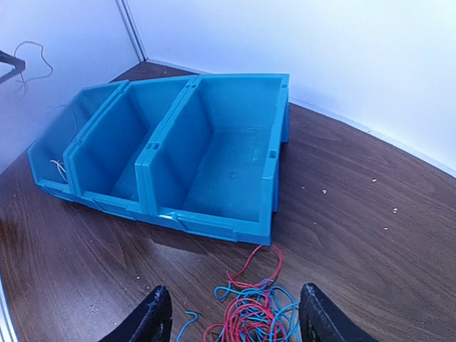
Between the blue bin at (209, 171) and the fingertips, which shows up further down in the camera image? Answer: The fingertips.
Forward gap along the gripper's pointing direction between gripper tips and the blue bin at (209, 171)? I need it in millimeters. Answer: About 296mm.
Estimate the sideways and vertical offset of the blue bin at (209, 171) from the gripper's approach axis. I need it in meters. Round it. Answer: Left 0.04m and down 0.07m.
